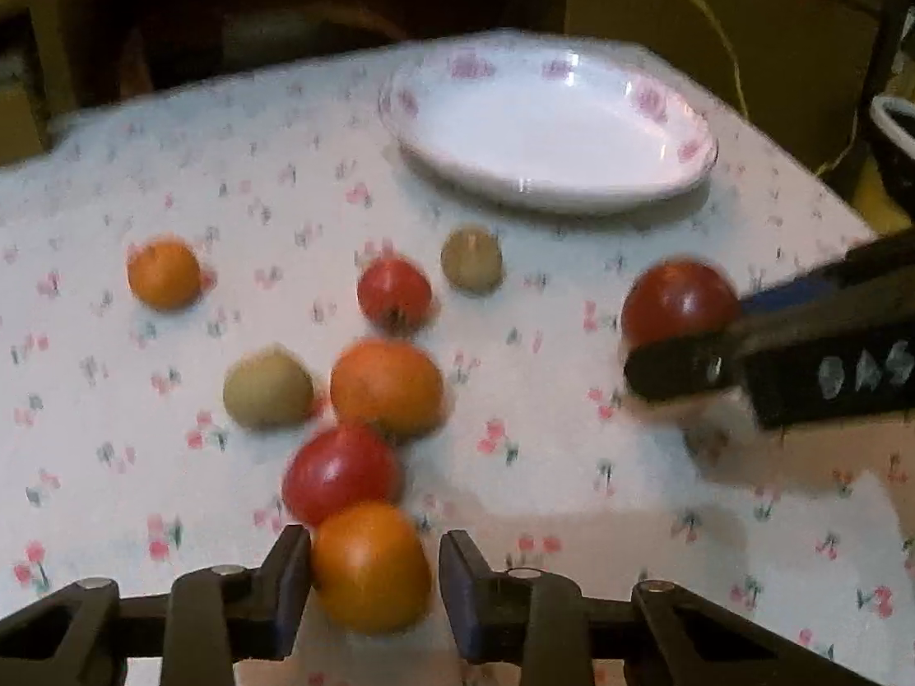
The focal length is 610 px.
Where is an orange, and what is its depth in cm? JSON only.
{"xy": [369, 562], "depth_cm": 13.4}
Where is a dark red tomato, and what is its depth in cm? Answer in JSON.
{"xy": [680, 298], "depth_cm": 16.3}
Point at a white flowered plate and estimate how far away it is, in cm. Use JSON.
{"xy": [546, 127], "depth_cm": 31.6}
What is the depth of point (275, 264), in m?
0.259
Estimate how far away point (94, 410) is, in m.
0.211
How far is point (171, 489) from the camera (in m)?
0.189
